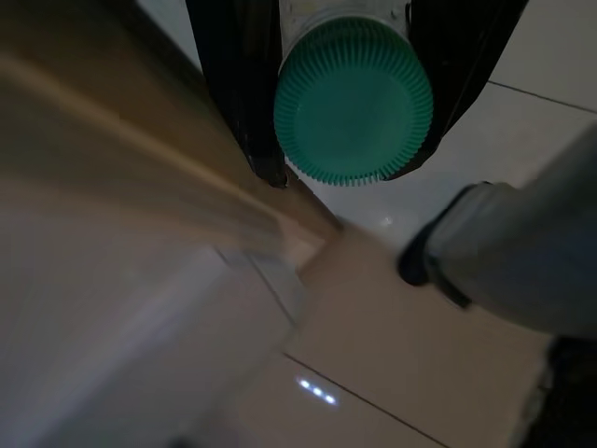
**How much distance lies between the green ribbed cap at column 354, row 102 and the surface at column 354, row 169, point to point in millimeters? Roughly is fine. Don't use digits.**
fifteen millimetres

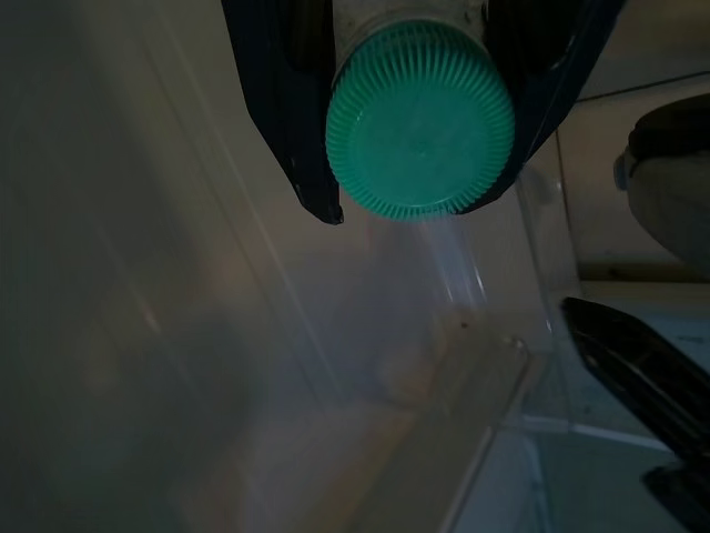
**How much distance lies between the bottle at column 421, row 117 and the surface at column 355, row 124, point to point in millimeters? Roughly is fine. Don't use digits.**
ten millimetres

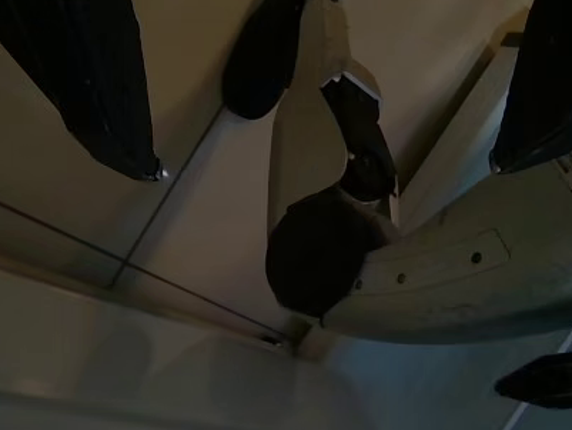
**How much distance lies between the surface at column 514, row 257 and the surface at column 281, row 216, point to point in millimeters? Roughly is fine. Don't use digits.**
one hundred fifty-two millimetres

